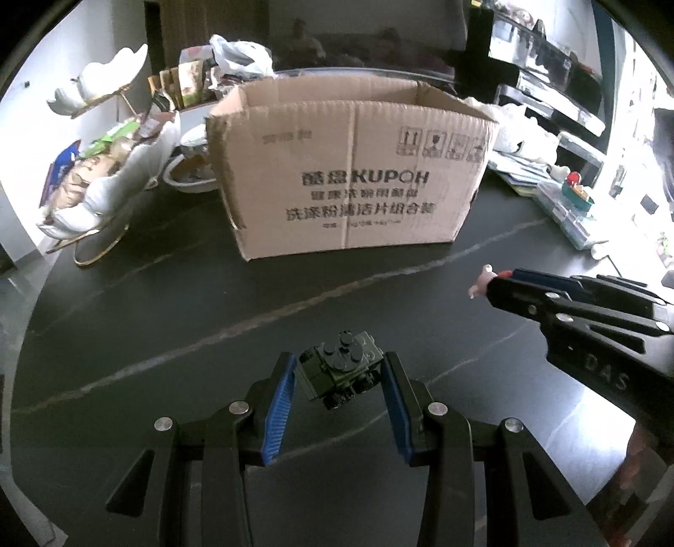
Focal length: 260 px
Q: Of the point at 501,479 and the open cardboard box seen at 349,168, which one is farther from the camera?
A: The open cardboard box seen at 349,168, by depth.
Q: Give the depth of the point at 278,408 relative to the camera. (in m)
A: 0.080 m, roughly.
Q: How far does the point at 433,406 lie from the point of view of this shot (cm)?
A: Somewhere near 7.4 cm.
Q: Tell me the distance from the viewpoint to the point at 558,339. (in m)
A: Maybe 0.072 m.
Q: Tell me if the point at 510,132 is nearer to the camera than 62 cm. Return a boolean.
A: true
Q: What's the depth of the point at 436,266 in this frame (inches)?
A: Close to 10.0 in.
